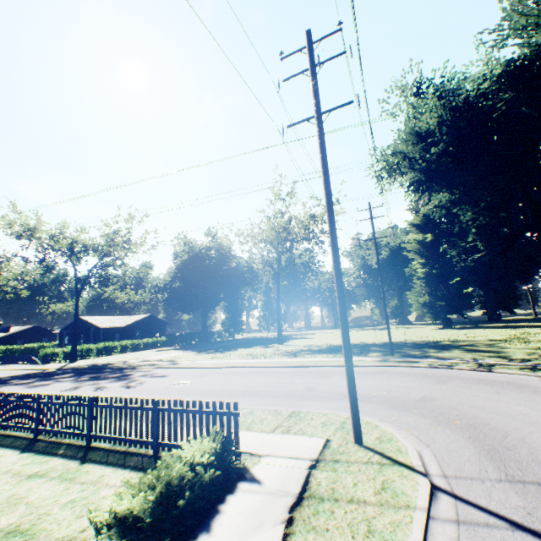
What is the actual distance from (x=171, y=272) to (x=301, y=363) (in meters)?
42.0

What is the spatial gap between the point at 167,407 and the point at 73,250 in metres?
41.9

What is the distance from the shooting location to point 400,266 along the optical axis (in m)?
66.0

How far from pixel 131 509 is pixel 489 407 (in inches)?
384

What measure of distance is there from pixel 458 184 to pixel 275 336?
1669 inches

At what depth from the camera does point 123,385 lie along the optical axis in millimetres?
16109

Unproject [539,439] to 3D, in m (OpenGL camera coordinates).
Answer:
(6.06, -3.80, -6.09)

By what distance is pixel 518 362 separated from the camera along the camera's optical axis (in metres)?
14.0

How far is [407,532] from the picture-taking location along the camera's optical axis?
12.1 ft

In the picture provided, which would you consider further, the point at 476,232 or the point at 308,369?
the point at 476,232

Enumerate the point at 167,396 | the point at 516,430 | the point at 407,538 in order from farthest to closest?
the point at 167,396
the point at 516,430
the point at 407,538

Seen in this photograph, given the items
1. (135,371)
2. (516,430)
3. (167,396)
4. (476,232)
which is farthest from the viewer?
(476,232)

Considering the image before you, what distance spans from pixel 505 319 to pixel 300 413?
70.0m

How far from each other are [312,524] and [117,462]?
509 centimetres

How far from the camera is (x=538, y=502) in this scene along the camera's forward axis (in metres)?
4.20

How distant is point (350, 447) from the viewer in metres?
6.19

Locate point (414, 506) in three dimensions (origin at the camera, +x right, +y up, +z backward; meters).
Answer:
(2.21, -3.62, -4.15)

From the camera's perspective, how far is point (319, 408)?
368 inches

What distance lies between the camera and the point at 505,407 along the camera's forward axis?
8.10 meters

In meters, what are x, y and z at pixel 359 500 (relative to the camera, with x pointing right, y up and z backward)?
(1.44, -3.73, -4.38)

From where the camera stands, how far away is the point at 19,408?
927 centimetres

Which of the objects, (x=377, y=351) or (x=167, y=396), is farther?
(x=377, y=351)

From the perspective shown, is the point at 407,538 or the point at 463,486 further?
the point at 463,486
